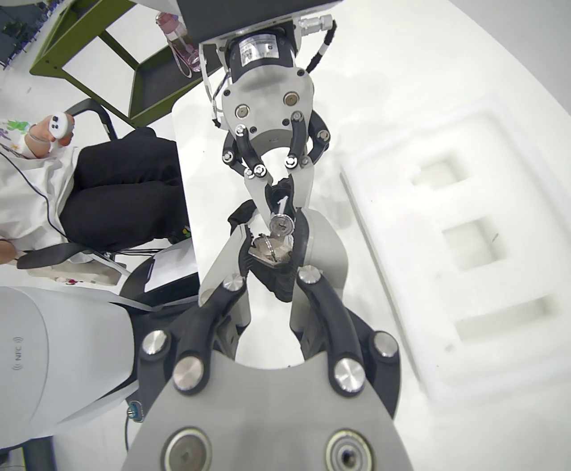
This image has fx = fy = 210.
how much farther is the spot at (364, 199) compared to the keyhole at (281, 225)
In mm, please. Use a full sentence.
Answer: The depth offset of the spot at (364, 199) relative to the keyhole at (281, 225) is 116 millimeters.
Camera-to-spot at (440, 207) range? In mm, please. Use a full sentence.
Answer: The spot at (440, 207) has a depth from the camera of 241 millimeters.
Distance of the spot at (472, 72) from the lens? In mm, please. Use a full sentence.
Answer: The camera sees the spot at (472, 72) at a depth of 276 millimeters.
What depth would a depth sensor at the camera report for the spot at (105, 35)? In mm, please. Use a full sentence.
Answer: The camera is separated from the spot at (105, 35) by 752 millimeters.
